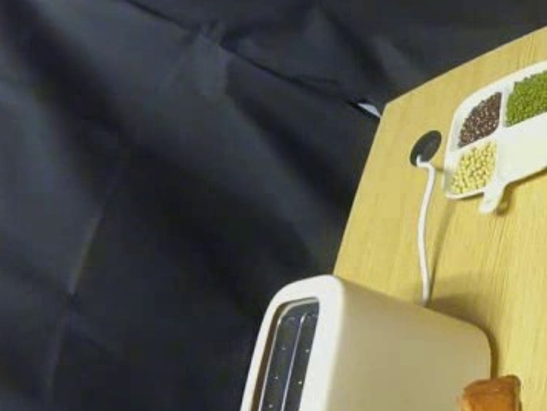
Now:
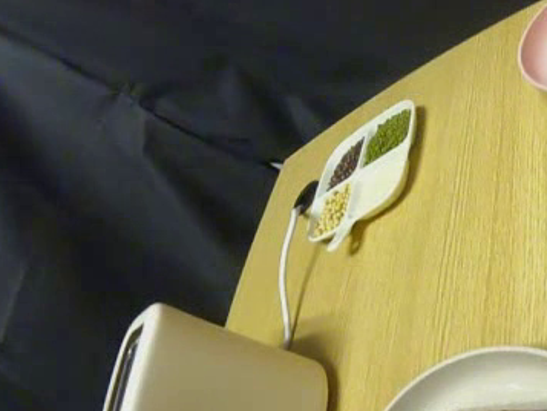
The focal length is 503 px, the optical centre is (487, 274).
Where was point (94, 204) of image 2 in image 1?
[171, 148]
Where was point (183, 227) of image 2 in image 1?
[270, 171]
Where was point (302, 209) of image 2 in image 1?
[429, 161]
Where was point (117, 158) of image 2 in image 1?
[196, 101]
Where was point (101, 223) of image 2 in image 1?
[180, 167]
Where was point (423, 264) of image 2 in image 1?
out of view
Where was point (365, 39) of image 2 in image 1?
out of view
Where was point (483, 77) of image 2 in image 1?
out of view
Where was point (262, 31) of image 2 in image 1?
out of view
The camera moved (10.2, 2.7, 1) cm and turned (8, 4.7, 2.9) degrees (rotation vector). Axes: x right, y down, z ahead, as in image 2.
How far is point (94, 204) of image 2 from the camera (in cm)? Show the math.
Same point in image 1: (171, 148)
Lens distortion: too large to triangulate
Depth ≈ 78.2 cm
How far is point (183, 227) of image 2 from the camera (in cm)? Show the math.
Same point in image 1: (270, 171)
Lens distortion: too large to triangulate
Depth ≈ 89.7 cm
